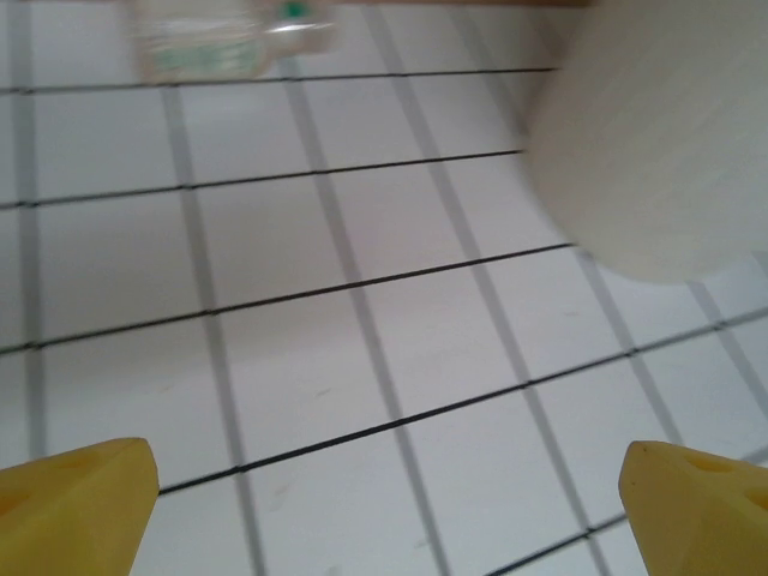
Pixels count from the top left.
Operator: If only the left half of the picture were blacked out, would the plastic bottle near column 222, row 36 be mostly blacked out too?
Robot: Yes
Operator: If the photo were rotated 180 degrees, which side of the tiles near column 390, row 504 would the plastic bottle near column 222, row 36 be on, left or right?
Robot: Right
